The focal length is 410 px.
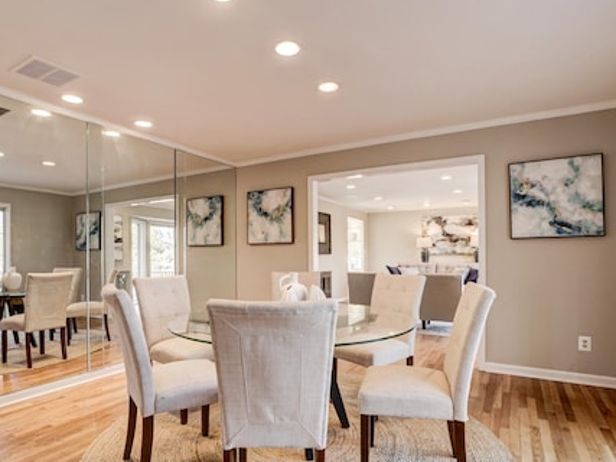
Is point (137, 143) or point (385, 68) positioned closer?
point (385, 68)

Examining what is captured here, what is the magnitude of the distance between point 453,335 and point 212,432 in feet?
5.17

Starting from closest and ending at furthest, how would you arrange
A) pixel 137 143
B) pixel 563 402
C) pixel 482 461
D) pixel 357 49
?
1. pixel 482 461
2. pixel 357 49
3. pixel 563 402
4. pixel 137 143

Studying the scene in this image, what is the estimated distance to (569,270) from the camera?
3.56m

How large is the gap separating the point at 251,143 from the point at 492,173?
248cm

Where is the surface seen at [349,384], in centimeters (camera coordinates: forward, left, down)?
(337, -35, 130)

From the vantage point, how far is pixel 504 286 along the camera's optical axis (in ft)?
12.5

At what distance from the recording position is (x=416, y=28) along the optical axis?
2.31 m

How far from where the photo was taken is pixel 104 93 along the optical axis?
10.2 ft

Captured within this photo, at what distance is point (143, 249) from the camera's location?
447cm

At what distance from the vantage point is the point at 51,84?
9.60ft

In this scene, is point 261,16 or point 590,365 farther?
point 590,365

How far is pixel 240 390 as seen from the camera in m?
1.51

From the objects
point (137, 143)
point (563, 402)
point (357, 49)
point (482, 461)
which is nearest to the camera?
point (482, 461)

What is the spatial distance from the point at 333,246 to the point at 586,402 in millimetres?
6910

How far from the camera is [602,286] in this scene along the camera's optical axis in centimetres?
343

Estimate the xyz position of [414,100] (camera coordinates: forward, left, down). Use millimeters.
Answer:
(3351, -848, -1034)

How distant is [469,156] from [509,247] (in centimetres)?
93

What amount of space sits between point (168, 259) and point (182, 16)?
308 cm

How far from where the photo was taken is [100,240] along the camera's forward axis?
3.96 metres

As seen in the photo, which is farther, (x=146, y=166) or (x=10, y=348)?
(x=146, y=166)

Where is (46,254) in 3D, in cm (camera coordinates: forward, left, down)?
(357, 233, 22)

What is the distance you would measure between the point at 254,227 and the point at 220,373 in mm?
3775
